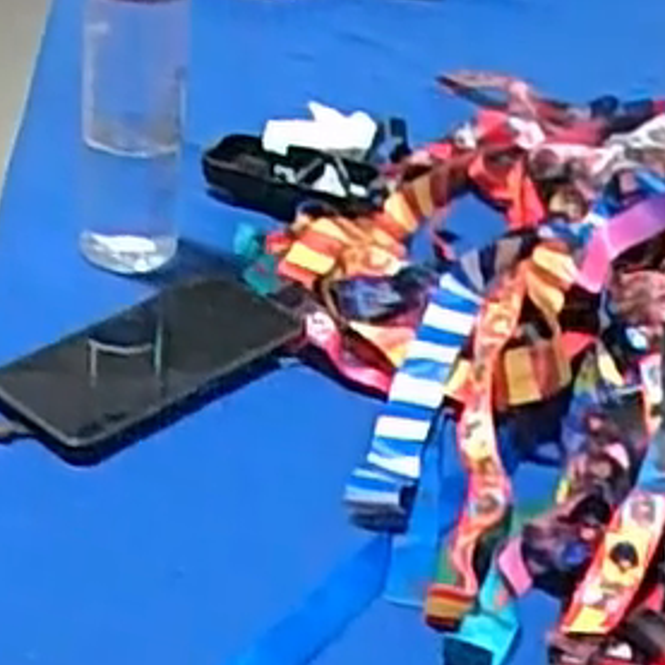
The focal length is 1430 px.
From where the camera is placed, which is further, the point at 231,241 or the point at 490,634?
the point at 231,241

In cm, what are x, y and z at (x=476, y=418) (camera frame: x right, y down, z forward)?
(6.8, 4.1, 69.7)

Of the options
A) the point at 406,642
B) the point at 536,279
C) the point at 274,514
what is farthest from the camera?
the point at 536,279

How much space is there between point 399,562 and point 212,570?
0.081 metres

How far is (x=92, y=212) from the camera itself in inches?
32.79

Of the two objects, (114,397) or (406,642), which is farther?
(114,397)

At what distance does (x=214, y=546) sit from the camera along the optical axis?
634 mm

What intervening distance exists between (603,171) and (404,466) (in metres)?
0.249

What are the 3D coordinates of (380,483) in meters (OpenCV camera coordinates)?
(0.022, 0.070, 0.668)

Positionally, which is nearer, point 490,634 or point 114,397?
point 490,634

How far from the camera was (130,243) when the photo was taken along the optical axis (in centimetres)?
82.2

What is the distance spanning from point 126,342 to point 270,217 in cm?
14.8

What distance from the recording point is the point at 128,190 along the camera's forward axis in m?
0.833

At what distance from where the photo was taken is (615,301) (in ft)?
2.405

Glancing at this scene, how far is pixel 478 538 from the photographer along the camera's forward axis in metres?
0.637

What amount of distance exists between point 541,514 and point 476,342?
13.2 centimetres

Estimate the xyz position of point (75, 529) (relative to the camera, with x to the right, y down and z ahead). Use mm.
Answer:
(-115, 88, 637)

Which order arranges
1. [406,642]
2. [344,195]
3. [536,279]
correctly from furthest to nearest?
1. [344,195]
2. [536,279]
3. [406,642]

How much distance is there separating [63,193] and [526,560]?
1.185ft

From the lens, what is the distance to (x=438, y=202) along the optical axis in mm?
900

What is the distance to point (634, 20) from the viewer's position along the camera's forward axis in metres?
1.419

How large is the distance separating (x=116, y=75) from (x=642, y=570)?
389mm

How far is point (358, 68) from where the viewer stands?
1.177m
